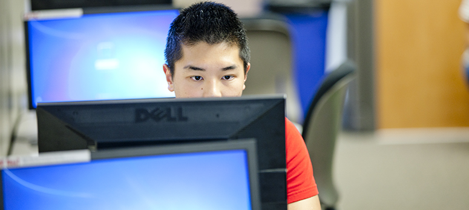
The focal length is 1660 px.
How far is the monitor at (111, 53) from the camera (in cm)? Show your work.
Edges: (26, 60), (164, 53)
True size ~ 32.2 cm
Apparent size = sqrt((164 - 26)**2 + (60 - 53)**2) = 138 px
Depth = focal length * true size / apparent size = 1660 * 32.2 / 138 = 387.3 cm
